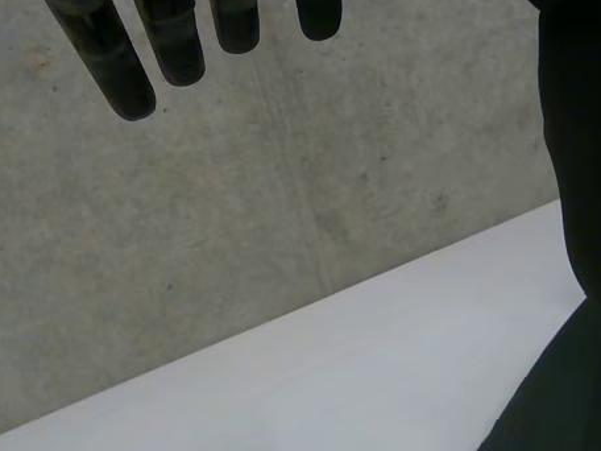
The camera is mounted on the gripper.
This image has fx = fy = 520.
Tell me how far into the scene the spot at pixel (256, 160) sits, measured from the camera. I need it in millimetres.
about 701 mm
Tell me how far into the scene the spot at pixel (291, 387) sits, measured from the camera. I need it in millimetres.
about 569 mm
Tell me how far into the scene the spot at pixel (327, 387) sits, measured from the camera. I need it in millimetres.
about 549 mm
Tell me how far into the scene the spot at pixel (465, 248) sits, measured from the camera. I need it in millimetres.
about 784 mm
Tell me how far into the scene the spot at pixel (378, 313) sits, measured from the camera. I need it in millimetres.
about 665 mm
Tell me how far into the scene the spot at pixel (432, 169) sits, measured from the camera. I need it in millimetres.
about 784 mm
